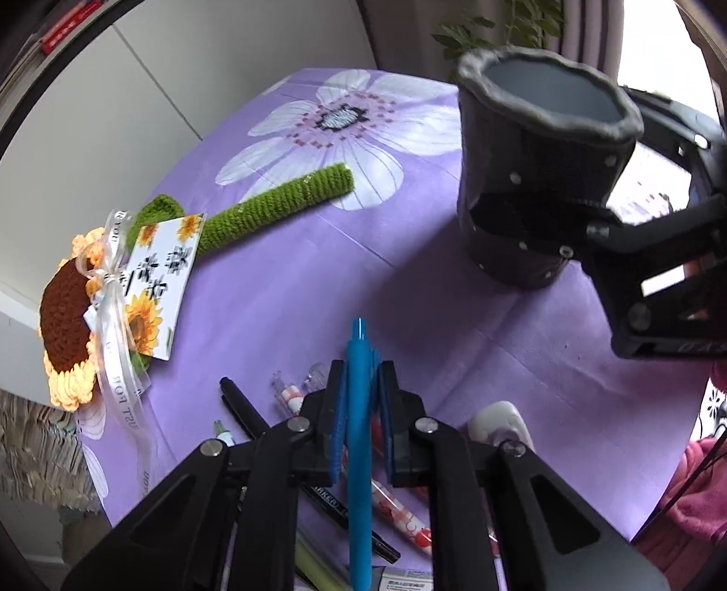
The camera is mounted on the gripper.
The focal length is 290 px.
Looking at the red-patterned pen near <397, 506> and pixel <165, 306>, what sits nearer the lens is the red-patterned pen near <397, 506>.
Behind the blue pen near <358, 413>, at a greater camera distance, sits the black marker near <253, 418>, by 31 millimetres.
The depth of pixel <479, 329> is 131 millimetres.
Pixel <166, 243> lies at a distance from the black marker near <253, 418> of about 149 millimetres.
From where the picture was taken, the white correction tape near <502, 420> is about 100 millimetres away.
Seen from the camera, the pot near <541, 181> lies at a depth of 71 millimetres.
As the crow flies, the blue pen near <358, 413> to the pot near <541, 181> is 107 millimetres.
